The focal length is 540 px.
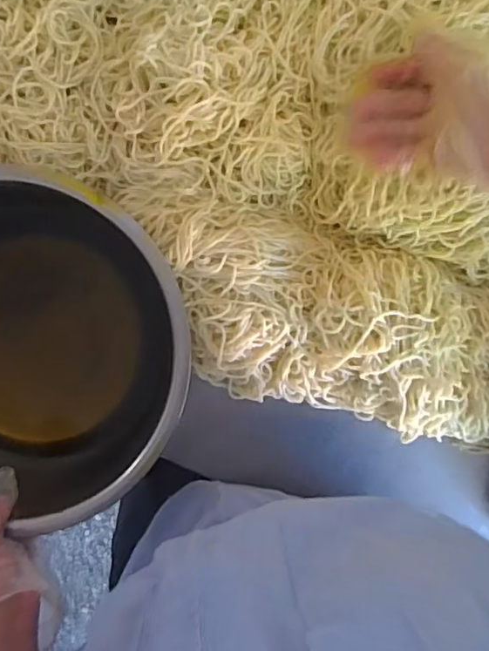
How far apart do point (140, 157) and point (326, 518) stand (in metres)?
0.317

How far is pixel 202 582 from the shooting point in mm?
315

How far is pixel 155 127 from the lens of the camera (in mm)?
444

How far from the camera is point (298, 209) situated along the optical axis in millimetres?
485

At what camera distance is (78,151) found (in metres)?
0.459

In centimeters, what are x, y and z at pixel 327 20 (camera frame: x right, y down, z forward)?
(6.8, -25.4, 44.0)

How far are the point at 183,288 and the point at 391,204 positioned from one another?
190mm

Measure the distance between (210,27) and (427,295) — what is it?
290 millimetres

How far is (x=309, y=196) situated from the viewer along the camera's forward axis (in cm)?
48.6

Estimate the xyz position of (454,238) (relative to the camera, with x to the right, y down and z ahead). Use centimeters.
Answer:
(17.9, -7.8, 48.6)

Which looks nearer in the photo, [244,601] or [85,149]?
[244,601]

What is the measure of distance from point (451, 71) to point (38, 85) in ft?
1.075

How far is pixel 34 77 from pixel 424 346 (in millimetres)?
406

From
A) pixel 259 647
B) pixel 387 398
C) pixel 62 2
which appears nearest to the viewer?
pixel 259 647

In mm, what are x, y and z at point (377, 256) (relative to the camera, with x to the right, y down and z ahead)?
(114, -63, 486)

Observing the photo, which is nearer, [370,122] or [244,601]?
[244,601]

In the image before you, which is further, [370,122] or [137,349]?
[137,349]

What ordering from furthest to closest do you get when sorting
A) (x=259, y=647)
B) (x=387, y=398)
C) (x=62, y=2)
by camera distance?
(x=387, y=398) → (x=62, y=2) → (x=259, y=647)

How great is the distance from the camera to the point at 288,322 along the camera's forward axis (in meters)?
0.480

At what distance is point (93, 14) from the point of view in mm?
427

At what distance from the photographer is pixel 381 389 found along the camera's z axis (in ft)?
1.654

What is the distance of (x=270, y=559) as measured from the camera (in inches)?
13.00
